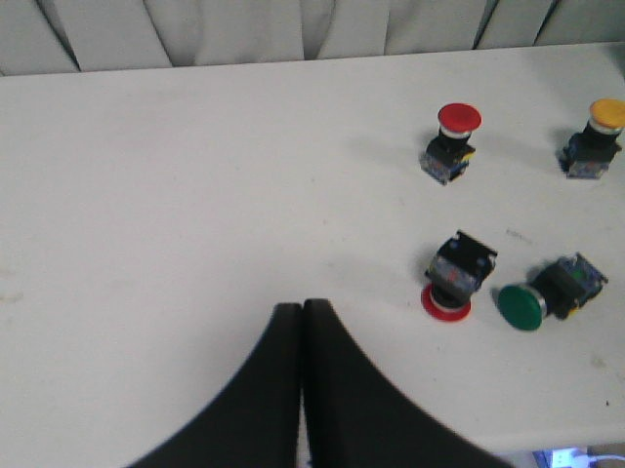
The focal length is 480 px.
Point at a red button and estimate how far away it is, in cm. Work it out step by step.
Position in the image: (459, 117)
Opposite edges: (438, 118), (480, 118)
Span in the image = 480 - 438 = 42 px
Physical span ≈ 3.5 cm
Distance from the camera = focal length * physical span / span in the image = 480 * 3.5 / 42 = 40.0 cm
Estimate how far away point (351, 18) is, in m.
0.568
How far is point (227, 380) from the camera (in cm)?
36.5
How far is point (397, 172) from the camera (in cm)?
49.8
